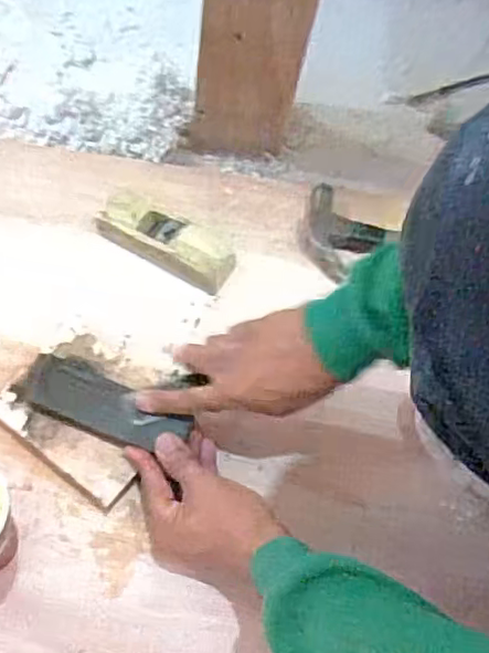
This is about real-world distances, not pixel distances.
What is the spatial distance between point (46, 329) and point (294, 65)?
373mm

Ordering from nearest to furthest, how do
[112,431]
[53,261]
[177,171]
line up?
[112,431]
[53,261]
[177,171]

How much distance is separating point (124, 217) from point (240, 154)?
0.596 ft

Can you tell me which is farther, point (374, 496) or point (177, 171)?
point (177, 171)

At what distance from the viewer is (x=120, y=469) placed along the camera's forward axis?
1.865 ft

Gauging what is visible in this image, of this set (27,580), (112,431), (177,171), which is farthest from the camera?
(177,171)

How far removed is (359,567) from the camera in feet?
1.424

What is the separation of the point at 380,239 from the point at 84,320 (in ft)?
1.064

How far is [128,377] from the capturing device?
0.608 m

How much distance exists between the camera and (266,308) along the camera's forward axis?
699mm

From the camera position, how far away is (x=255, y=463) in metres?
0.614

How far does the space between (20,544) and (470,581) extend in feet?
1.331

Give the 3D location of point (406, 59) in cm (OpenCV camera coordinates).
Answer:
(21.1, -34.6, 102.1)

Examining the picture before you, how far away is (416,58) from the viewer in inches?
39.83

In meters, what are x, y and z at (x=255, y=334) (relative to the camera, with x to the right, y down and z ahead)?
(0.007, 0.011, 0.566)

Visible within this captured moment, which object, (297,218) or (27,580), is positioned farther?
(297,218)

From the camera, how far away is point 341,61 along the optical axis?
1.000 metres

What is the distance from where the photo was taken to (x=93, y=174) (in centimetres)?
76.2

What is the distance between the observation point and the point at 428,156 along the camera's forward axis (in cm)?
87.5

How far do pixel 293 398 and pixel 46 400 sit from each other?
0.219 meters

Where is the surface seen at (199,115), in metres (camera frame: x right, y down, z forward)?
(-0.054, -0.216, 0.762)

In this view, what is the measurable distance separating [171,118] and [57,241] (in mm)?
191
